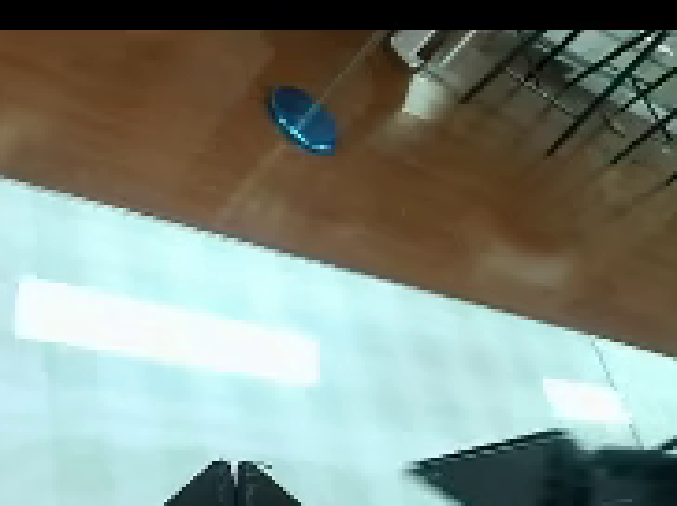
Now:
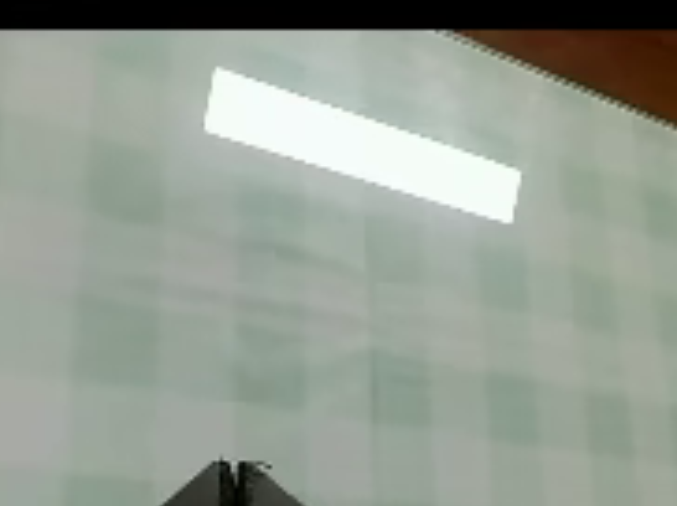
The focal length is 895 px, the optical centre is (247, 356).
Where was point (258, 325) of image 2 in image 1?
out of view
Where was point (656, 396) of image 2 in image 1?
[313, 457]
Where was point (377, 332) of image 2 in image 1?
[57, 425]
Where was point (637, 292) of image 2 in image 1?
[290, 381]
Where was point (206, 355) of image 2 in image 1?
out of view
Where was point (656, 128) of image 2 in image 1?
[295, 261]
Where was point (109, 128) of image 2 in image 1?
out of view
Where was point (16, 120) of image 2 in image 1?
out of view
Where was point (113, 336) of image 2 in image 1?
out of view
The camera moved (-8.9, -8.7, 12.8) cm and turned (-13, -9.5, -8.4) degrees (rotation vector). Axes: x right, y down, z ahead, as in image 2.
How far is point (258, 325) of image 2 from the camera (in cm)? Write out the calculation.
In image 1: out of view, so can't triangulate
Depth ≈ 42.6 cm
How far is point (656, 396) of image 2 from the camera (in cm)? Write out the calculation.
In image 1: (313, 457)
Lens distortion: small
Corrected for the turn = (313, 457) rotated by (13, 9.5, 8.4) degrees = (465, 273)
Disparity in x = 465 − 656 = -191 px
Pixels from centre = 465 − 247 = 218 px
Depth = (focal length × move right − pixels from centre × move ahead) ÷ disparity = (895 × (-8.9) − 218 × 12.8) ÷ (-191) = (-7965.5 − 2790.4) ÷ (-191) = -10755.9 ÷ (-191) = 56.3 cm
